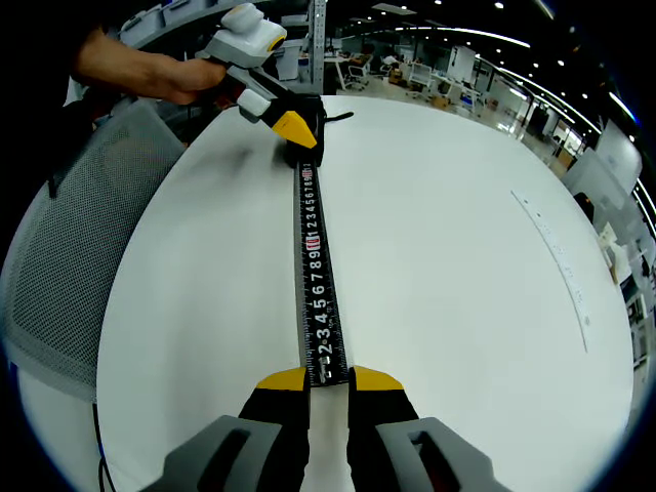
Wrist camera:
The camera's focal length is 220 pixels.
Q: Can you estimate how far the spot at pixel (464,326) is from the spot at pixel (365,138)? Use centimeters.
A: Approximately 29.6 centimeters
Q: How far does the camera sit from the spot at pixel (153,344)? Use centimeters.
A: Approximately 11.9 centimeters
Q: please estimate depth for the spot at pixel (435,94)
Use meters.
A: Approximately 2.970 meters
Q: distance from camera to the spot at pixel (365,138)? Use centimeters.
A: Approximately 30.1 centimeters
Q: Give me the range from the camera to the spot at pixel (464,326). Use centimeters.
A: Approximately 14.4 centimeters
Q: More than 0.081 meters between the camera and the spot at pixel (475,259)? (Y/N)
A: Y
